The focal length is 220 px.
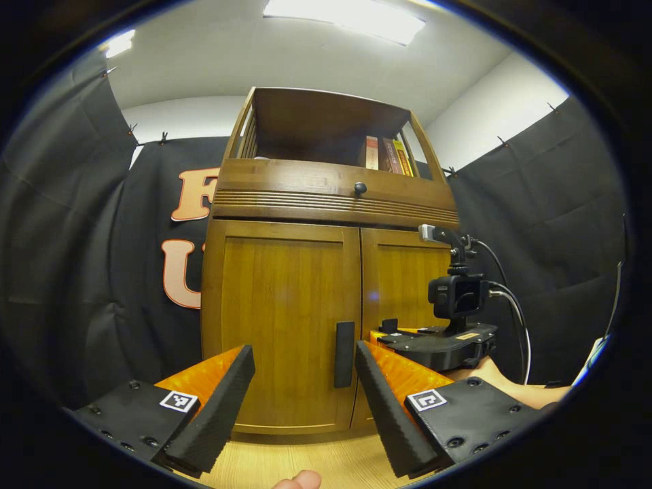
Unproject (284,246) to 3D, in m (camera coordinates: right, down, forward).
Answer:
(-0.071, 0.003, 0.367)

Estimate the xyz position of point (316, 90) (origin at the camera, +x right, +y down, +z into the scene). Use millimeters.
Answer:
(-14, -617, 585)

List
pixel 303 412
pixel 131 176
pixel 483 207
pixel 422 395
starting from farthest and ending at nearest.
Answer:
1. pixel 483 207
2. pixel 131 176
3. pixel 303 412
4. pixel 422 395

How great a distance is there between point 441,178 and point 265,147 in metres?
0.730

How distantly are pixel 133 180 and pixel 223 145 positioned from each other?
52.4 cm

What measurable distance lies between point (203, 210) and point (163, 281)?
39.0 centimetres

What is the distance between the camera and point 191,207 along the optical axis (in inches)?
31.50

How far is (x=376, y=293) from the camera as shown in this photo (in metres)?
0.383

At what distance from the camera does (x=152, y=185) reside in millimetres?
769

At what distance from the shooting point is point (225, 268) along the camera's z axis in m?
0.330

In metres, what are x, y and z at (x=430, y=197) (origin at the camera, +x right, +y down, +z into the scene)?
(0.258, -0.128, 0.475)

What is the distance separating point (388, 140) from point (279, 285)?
690 mm

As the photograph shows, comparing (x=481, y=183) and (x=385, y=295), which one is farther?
(x=481, y=183)

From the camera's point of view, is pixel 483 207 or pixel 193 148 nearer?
pixel 193 148

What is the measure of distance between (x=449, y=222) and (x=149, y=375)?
50.84 inches

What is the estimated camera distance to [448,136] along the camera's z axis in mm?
1637

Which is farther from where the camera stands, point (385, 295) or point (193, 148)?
point (193, 148)

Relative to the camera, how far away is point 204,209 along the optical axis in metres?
0.810

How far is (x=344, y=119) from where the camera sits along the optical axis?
0.712m

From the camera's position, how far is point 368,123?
72.5cm

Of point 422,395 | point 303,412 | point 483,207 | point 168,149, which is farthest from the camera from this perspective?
point 483,207

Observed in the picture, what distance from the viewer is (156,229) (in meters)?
0.740

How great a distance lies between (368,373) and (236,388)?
3.10 inches
